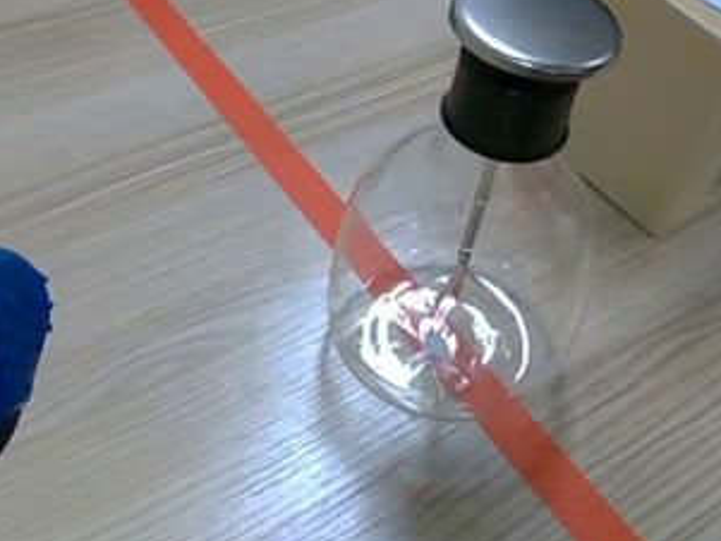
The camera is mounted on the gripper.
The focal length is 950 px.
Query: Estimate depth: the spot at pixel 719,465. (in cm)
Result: 35.4
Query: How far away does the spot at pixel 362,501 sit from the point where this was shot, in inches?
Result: 13.0
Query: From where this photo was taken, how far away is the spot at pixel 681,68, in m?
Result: 0.374
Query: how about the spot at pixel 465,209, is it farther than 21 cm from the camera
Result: yes
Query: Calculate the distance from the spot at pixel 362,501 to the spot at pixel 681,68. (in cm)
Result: 21.0
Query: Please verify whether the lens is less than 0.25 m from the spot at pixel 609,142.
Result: no
